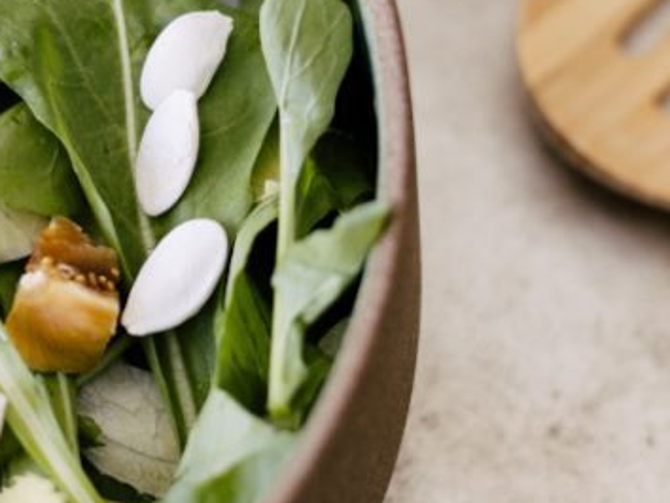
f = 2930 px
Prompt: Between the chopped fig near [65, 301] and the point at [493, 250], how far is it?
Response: 117 mm

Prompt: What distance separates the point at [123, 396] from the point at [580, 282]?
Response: 107 mm

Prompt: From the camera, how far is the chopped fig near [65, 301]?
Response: 426 mm

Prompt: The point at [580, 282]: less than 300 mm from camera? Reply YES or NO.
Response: NO

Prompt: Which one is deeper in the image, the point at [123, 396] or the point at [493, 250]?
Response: the point at [493, 250]

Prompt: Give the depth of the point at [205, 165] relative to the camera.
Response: 448 mm

